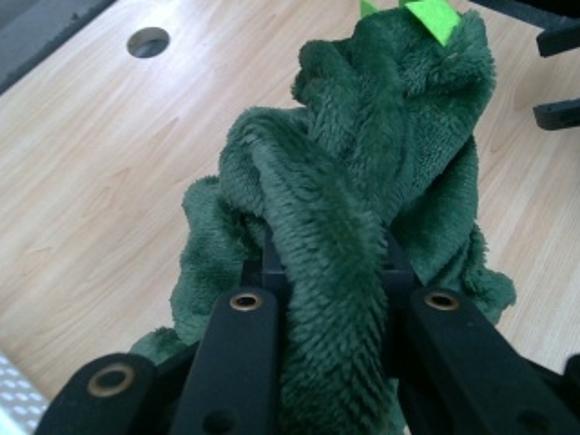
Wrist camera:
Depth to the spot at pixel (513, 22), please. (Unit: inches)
16.7 inches

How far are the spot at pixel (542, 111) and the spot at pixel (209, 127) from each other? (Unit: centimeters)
28.5 centimeters

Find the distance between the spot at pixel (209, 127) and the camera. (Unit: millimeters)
386 millimeters

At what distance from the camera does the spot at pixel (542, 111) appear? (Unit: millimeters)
304 millimeters

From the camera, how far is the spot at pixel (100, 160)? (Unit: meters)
0.376 meters

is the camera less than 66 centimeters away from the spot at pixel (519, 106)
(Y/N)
Y

